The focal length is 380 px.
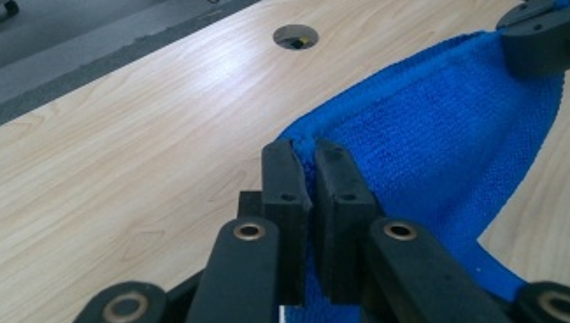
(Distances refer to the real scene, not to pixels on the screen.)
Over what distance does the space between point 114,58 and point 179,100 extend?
3.736 feet

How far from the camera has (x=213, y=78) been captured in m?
0.362

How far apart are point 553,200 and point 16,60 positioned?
1.586 meters

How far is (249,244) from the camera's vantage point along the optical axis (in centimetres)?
6.7

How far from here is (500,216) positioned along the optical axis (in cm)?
27.2

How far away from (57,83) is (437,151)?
1387 millimetres

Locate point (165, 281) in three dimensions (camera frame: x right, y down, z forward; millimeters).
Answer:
(-75, 75, 235)

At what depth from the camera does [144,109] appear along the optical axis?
332 mm

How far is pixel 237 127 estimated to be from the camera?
0.321 m

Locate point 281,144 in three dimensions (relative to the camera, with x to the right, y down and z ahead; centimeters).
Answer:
(-0.1, -0.4, 10.2)

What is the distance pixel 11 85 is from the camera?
121.1cm

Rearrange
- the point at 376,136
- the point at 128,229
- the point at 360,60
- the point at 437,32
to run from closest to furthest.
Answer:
the point at 376,136 < the point at 128,229 < the point at 360,60 < the point at 437,32

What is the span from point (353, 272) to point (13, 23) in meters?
1.849

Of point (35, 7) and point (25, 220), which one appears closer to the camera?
point (25, 220)

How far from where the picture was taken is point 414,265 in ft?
0.202

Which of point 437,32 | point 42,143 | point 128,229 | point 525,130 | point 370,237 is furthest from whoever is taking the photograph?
point 437,32

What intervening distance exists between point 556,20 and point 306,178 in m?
0.115

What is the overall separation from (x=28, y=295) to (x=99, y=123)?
14.9cm

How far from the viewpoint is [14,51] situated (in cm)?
132.4

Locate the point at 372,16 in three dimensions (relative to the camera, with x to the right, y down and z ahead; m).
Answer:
(0.100, -0.166, 0.436)

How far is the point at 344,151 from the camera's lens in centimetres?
9.6

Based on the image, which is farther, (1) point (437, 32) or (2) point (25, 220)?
(1) point (437, 32)
